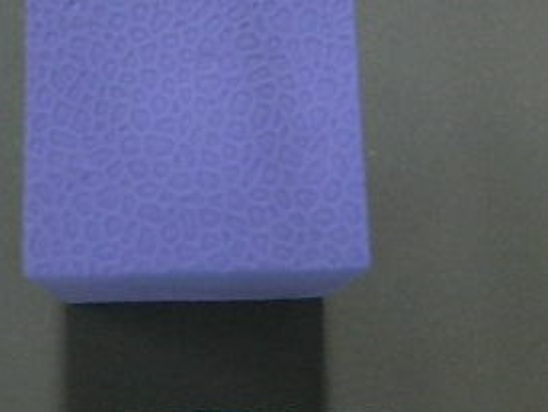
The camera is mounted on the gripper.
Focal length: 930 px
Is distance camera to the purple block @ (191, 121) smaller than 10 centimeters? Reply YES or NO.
NO
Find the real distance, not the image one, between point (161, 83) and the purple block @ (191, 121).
Roughly 9 millimeters.
